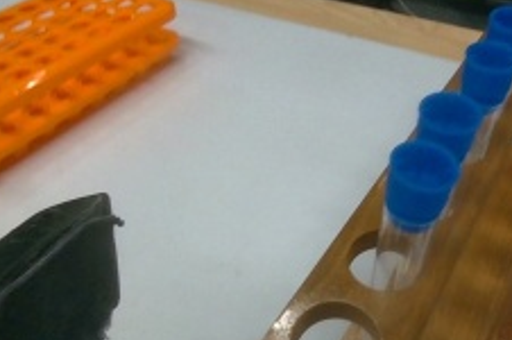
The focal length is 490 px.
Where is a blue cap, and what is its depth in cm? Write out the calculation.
Pixel: (424, 168)
Endpoints: (415, 230), (428, 140)
Apparent span = √((428 - 415)² + (230 - 140)²) = 91 px
Physical span ≈ 2.2 cm
Distance from the camera = focal length · physical span / apparent span = 490 · 2.2 / 91 = 11.8 cm
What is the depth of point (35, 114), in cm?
33.0
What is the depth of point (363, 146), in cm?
31.5
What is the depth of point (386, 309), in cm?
13.2
